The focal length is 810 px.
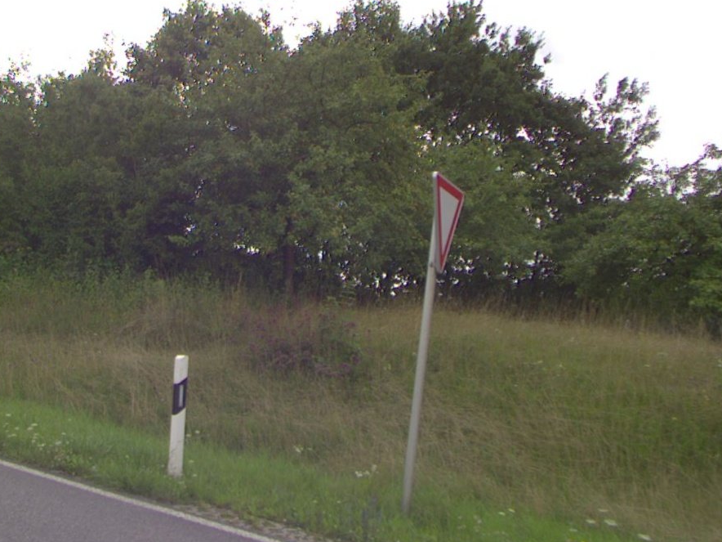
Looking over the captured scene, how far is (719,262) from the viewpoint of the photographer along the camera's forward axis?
66.2 ft

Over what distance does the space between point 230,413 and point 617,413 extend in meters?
4.99

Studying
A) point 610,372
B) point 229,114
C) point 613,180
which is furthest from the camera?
point 613,180

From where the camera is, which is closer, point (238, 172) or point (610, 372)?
point (610, 372)

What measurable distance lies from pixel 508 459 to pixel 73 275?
365 inches

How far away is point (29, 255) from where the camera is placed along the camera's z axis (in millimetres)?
16775

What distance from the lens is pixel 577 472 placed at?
9.55 meters

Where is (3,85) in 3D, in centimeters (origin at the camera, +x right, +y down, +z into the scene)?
(-880, -444, 1882)

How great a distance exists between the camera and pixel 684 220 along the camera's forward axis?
2010cm

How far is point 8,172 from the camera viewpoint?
16691 mm

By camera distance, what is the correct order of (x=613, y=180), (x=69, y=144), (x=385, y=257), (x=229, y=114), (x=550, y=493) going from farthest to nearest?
(x=613, y=180), (x=385, y=257), (x=69, y=144), (x=229, y=114), (x=550, y=493)

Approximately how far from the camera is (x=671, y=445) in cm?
1063

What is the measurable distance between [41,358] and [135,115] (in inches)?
273

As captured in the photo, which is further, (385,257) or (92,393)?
(385,257)

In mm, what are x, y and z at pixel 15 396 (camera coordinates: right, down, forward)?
(-4667, 1627, 10259)

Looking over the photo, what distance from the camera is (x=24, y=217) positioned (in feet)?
55.0

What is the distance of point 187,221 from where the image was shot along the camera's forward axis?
55.8 feet

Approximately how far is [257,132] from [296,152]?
0.98m

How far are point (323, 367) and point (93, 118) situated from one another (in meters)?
8.57

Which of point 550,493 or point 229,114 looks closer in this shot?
point 550,493

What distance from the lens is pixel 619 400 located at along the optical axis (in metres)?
11.2

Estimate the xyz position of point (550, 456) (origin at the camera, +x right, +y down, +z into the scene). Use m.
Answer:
(2.15, 2.10, 9.97)

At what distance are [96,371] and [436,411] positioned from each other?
190 inches
